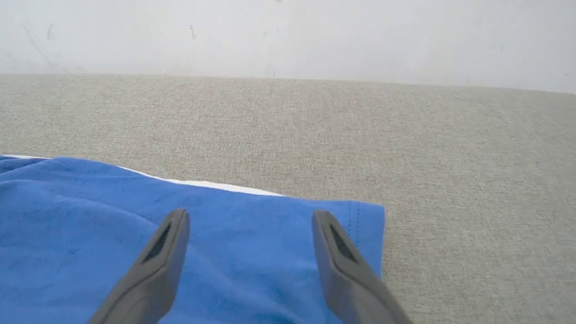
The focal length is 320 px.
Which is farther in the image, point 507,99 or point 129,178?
point 507,99

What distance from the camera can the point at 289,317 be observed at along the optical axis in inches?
5.39

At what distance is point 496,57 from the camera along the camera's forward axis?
494 mm

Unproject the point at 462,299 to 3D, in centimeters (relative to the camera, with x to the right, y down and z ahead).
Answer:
(9.5, 7.6, 18.2)

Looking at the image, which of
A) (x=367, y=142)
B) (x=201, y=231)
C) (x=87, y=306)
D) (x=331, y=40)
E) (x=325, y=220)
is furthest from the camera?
(x=331, y=40)

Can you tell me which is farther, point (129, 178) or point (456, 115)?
point (456, 115)

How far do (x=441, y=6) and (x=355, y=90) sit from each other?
0.645 feet

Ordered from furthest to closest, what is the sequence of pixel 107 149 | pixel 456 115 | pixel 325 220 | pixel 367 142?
pixel 456 115, pixel 367 142, pixel 107 149, pixel 325 220

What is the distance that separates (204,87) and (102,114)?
0.108 m

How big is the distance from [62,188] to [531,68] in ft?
1.989

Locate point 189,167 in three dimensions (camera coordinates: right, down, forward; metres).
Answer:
(-0.074, 0.004, 0.236)

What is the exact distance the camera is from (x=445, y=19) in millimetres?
453

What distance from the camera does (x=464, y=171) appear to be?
26.1 centimetres

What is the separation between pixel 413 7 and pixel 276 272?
16.47 inches

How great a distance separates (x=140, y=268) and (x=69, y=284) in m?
0.097

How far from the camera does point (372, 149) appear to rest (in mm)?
271

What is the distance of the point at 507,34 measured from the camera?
46.8 centimetres

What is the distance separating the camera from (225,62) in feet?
1.628

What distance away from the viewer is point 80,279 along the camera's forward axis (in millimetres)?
142

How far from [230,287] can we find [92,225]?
0.082 metres

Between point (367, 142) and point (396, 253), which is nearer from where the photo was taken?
point (396, 253)

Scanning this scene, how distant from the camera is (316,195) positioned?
226 millimetres

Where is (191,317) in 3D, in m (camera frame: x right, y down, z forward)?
(-0.044, 0.071, 0.139)
